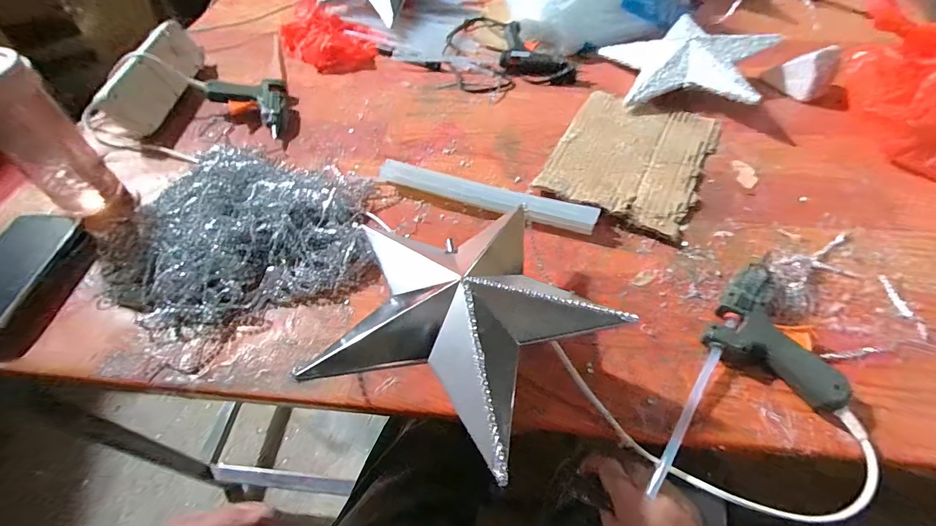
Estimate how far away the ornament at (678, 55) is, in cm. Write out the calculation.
Endpoints: (598, 50), (780, 41)
Actual size ≈ 27.6 cm
Apparent size = sqrt((780 - 598)^2 + (50 - 41)^2) = 182 px
Focal length ≈ 430 px
Depth = focal length * actual size / apparent size = 430 * 27.6 / 182 = 65.2 cm
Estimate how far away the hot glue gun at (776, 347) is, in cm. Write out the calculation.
Endpoints: (742, 268), (842, 408)
Actual size ≈ 15.6 cm
Apparent size = sqrt((842 - 742)^2 + (408 - 268)^2) = 172 px
Depth = focal length * actual size / apparent size = 430 * 15.6 / 172 = 39.0 cm
